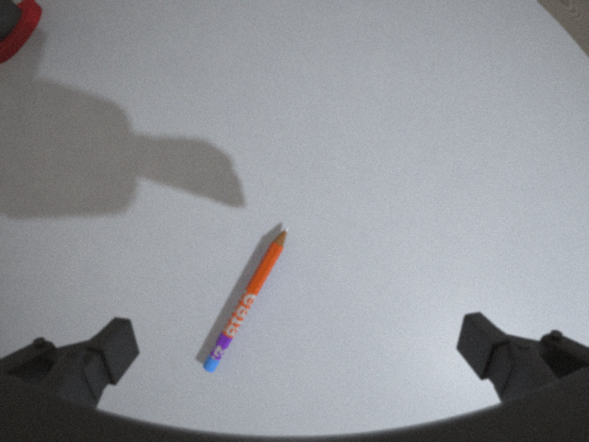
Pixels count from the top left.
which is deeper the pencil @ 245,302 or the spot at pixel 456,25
spot at pixel 456,25
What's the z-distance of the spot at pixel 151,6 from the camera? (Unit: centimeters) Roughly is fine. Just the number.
20
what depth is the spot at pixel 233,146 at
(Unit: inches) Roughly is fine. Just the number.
7
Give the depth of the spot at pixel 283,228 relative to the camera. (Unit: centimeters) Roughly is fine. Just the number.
18
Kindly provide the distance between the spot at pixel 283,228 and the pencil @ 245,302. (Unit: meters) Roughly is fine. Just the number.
0.05
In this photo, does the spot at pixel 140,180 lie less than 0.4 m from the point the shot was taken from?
yes
